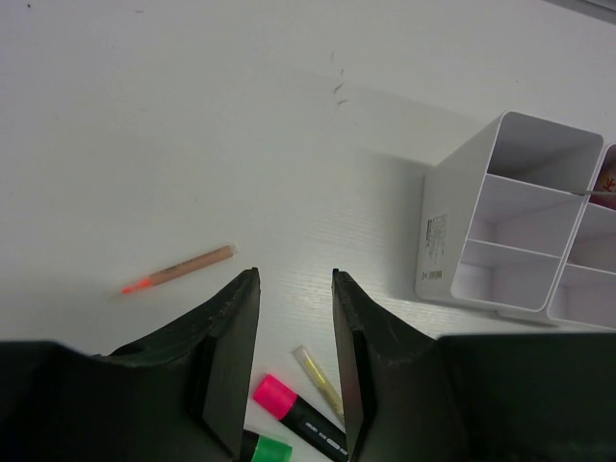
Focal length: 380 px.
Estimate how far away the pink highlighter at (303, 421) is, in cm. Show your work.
Real size ≈ 2.6 cm
Edge pixels: (294, 432), (314, 409)
Size in the image = √((314 − 294)² + (432 − 409)²) = 30 px
Distance from the camera = focal length × real size / size in the image = 380 × 2.6 / 30 = 32.9 cm
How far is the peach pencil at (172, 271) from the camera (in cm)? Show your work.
Real size ≈ 10.8 cm
Edge pixels: (120, 292), (235, 248)
Size in the image = √((235 − 120)² + (292 − 248)²) = 123 px
Distance from the camera = focal length × real size / size in the image = 380 × 10.8 / 123 = 33.4 cm
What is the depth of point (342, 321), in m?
0.105
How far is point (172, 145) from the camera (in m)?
0.371
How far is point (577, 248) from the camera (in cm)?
41.5
